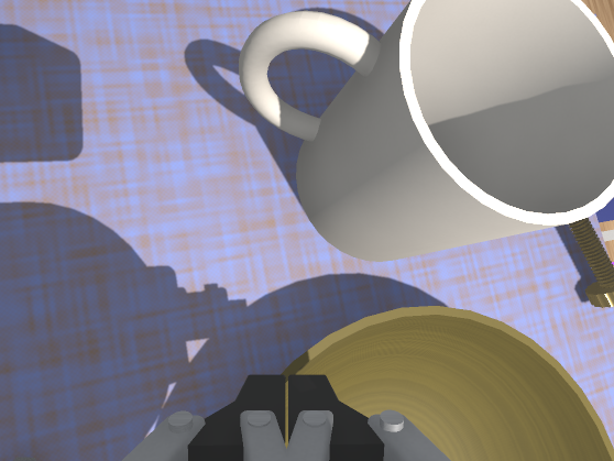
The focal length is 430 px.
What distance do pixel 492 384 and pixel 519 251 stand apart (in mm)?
76

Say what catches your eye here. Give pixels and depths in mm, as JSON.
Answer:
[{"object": "bolt", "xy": [609, 280], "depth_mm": 216}, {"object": "mug", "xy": [480, 97], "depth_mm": 173}]

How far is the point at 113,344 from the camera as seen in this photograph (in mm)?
159

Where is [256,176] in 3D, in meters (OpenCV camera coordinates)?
(-0.022, -0.024, 0.186)

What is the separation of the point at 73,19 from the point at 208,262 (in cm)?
11.6

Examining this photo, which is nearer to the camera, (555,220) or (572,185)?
(555,220)

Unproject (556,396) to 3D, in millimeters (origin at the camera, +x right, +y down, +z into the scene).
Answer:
(95, 64, 167)

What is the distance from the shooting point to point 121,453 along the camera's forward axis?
0.154m

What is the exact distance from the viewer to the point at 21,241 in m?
0.155

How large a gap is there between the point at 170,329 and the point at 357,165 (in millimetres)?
96

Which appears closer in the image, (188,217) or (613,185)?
(613,185)

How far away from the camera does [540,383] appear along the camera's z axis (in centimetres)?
16.8

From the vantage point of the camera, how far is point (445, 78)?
6.87 inches

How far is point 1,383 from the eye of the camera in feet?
0.481

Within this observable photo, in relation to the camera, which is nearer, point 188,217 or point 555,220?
point 555,220

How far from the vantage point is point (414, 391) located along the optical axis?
183mm

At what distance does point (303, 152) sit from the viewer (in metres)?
0.185

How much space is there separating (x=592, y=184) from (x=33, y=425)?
0.196 m
